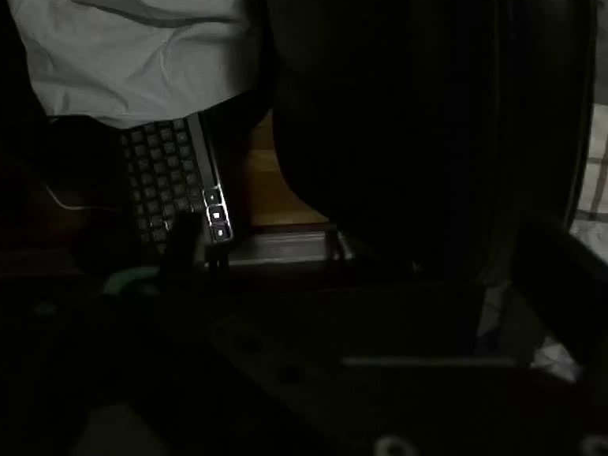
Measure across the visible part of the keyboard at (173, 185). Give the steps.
Actual size: about 12.0 cm
Edges: (130, 195), (220, 176)
Size in the image = sqrt((220 - 130)^2 + (195 - 176)^2) = 92 px
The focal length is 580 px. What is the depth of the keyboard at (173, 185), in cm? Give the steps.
Depth = focal length * actual size / size in the image = 580 * 12.0 / 92 = 75.7 cm
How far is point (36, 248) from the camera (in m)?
1.514
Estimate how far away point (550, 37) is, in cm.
32.2
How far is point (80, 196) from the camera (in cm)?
145.6
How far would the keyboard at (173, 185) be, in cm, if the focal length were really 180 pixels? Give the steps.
Depth = focal length * actual size / size in the image = 180 * 12.0 / 92 = 23.5 cm
